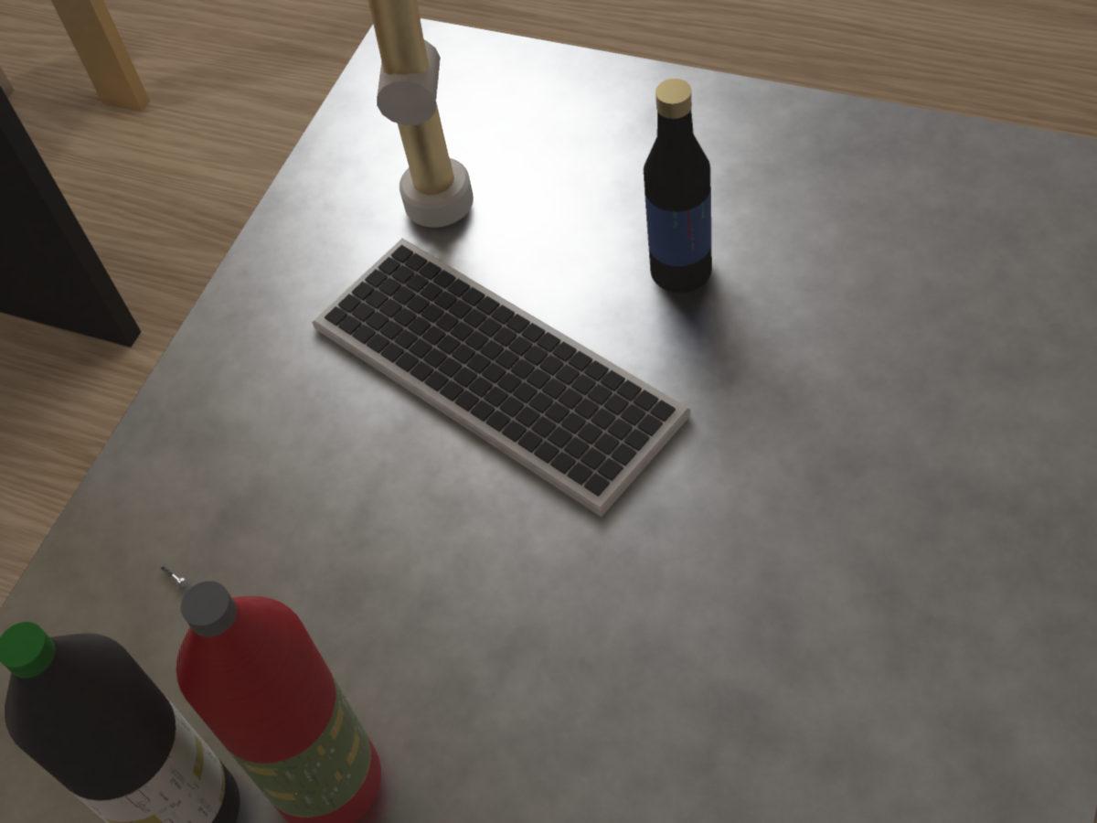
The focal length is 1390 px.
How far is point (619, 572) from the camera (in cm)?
117.3
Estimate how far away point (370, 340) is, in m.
1.320
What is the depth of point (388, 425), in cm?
128.4
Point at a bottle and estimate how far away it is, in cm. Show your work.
Pixel: (677, 195)
Opposite edges: (644, 186), (710, 185)
Apparent span = √((710 - 644)² + (186 - 185)²) = 66 px
Actual span ≈ 5.8 cm
Distance from the camera = focal length × actual span / apparent span = 1390 × 5.8 / 66 = 122.2 cm
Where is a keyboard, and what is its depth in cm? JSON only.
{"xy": [504, 374], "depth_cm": 128.4}
